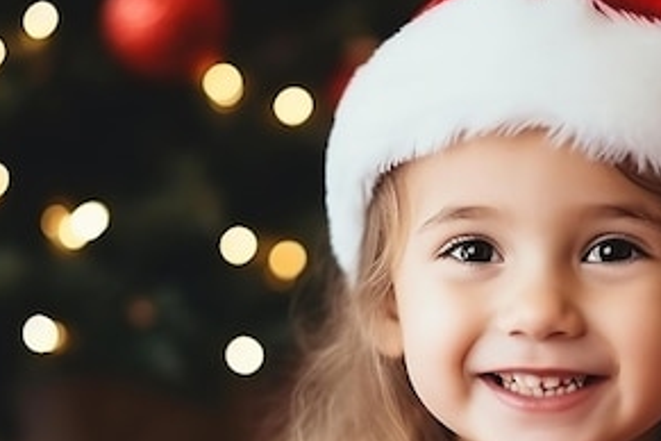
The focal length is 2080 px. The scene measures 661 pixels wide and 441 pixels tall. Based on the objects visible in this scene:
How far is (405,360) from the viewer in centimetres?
142

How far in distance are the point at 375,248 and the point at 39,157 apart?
1041mm

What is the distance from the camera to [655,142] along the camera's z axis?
125cm

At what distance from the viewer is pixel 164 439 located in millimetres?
2840

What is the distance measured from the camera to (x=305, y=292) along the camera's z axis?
2238mm

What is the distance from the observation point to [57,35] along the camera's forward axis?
233 centimetres

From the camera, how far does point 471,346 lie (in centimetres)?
130

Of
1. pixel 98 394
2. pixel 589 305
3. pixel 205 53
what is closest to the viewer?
pixel 589 305

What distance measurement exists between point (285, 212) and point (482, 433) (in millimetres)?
1067

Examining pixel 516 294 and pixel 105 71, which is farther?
pixel 105 71

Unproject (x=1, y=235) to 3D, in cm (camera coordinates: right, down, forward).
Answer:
(-36, 2, 233)

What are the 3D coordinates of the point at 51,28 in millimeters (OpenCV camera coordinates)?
(-303, -208, 2294)

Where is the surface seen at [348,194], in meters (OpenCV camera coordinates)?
(0.01, -0.02, 1.41)

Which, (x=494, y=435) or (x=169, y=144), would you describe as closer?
(x=494, y=435)

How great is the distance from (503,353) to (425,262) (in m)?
0.08

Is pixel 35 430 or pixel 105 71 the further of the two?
pixel 35 430

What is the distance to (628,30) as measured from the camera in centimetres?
128

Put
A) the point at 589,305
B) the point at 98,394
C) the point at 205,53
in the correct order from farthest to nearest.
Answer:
the point at 98,394, the point at 205,53, the point at 589,305

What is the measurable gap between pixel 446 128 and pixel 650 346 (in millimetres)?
185

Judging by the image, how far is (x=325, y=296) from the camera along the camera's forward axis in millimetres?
1950

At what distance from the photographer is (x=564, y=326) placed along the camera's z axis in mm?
1252

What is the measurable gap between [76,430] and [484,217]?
158 centimetres

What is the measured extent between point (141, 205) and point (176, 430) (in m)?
0.65
